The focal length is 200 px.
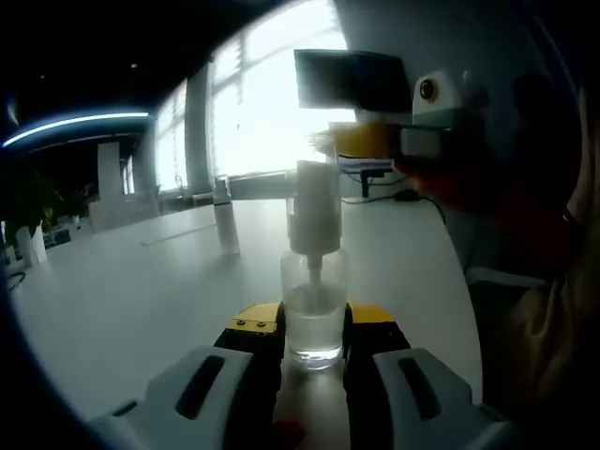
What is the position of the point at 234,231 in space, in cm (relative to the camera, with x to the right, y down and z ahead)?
(-10.6, 1.9, 28.9)

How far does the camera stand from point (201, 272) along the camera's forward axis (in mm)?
239

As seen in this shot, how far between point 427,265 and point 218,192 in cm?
29.1

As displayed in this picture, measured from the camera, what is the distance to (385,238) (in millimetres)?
301

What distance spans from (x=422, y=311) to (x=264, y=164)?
1.667 m

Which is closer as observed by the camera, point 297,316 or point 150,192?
point 297,316

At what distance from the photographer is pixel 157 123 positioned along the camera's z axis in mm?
2822

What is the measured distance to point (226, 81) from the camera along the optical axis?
1.711 m

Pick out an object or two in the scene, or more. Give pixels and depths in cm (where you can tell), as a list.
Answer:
- pump bottle (313, 281): 8.3 cm
- dark monitor (352, 80): 78.7 cm
- table (122, 300)

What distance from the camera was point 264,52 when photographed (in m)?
1.406

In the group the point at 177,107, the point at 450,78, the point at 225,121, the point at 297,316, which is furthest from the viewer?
the point at 177,107

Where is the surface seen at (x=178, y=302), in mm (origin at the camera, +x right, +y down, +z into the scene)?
(-133, 88, 167)

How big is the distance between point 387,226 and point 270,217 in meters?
0.335

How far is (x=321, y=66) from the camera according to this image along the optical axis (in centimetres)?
76.7

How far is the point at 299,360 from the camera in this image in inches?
3.78

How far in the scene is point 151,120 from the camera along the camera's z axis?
2.821 m

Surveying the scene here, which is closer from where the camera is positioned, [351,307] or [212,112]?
[351,307]

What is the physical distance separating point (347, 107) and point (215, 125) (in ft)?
5.508
